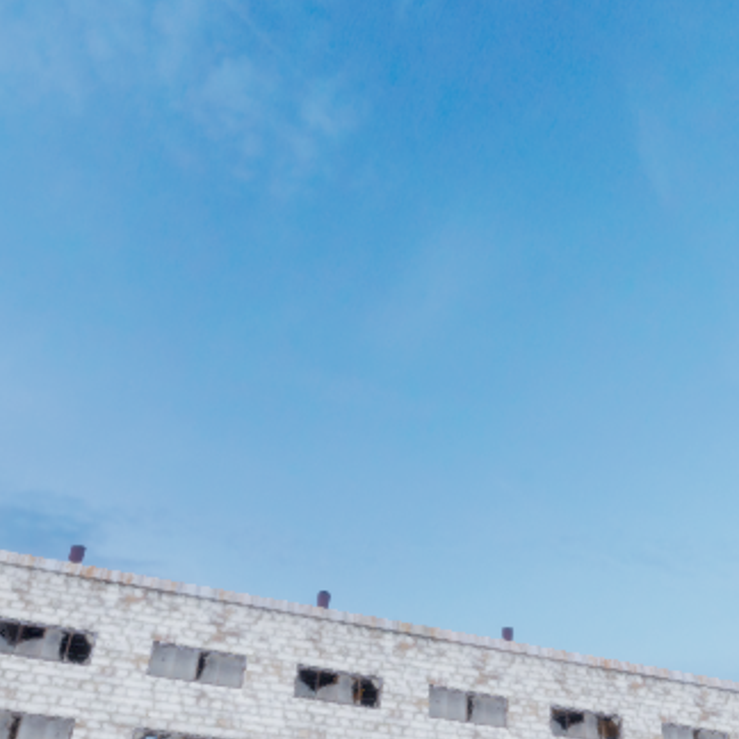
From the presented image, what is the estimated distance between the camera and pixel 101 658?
66.5 feet

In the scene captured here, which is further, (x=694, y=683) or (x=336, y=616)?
(x=694, y=683)

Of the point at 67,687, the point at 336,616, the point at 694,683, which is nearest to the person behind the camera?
the point at 67,687

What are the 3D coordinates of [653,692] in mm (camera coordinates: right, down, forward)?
(10424, 12145, 25041)

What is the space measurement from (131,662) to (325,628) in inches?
241

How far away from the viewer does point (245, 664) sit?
21448 mm

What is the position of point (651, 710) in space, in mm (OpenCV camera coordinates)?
(10196, 12625, 24569)

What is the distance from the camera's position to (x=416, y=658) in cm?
2312

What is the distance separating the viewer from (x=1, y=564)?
2104cm

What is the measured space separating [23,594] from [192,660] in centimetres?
1086

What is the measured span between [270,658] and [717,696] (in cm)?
1707

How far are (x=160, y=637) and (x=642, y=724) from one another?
17.0m

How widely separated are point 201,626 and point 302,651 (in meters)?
3.28

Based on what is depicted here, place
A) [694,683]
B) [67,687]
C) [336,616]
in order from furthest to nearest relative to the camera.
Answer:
[694,683] → [336,616] → [67,687]

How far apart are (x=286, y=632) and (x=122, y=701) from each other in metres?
5.32

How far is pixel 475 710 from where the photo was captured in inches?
1309

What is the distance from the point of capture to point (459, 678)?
75.9ft

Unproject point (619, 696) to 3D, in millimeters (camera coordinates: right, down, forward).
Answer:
(8986, 12066, 24511)

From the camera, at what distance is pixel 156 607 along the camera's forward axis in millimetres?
21603

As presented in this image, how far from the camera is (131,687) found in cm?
2001

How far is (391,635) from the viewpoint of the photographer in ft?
76.6
